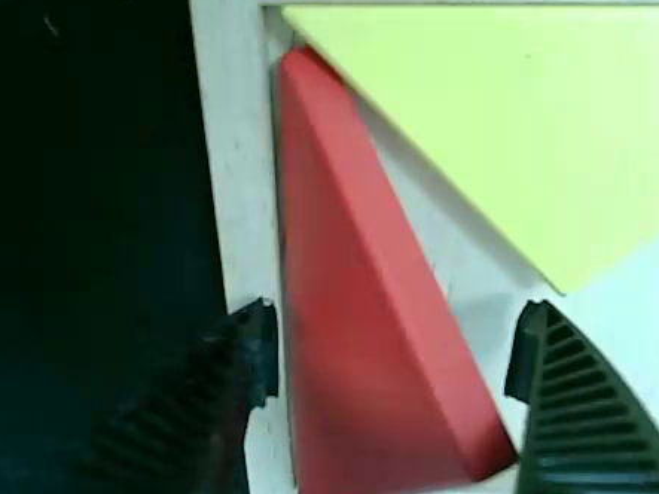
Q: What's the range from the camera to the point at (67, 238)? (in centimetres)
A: Approx. 12.9 centimetres
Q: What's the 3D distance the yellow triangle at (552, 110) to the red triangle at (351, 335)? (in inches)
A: Approx. 2.0 inches
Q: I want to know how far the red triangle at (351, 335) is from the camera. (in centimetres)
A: Approx. 11.7 centimetres
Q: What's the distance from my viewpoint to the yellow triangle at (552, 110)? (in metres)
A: Approx. 0.108 metres
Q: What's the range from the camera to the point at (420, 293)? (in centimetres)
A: Approx. 11.2 centimetres
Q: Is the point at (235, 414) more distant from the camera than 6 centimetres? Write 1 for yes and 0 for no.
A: 1
